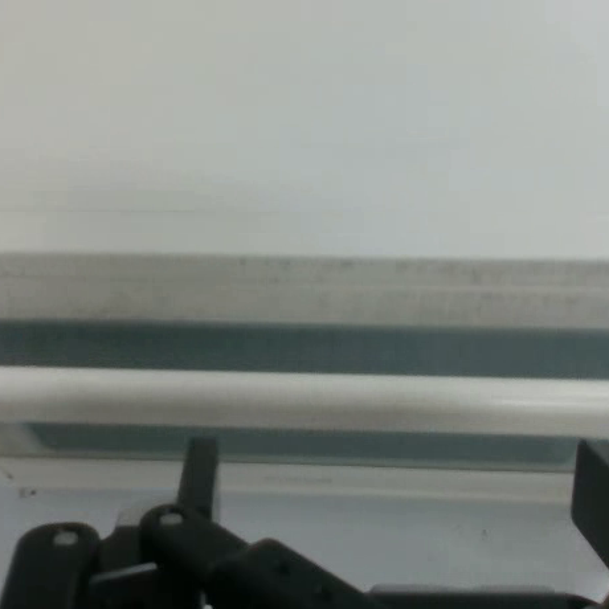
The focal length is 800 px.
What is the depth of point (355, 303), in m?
0.333
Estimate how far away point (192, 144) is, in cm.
33.8
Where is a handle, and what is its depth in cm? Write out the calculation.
Pixel: (258, 399)
Opposite edges: (264, 428), (265, 373)
Span in pixels = sqrt((265 - 264)^2 + (428 - 373)^2) = 55 px
Actual span: about 2.2 cm
Distance from the camera = focal length * actual span / span in pixels = 800 * 2.2 / 55 = 32.0 cm
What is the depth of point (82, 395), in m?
0.306
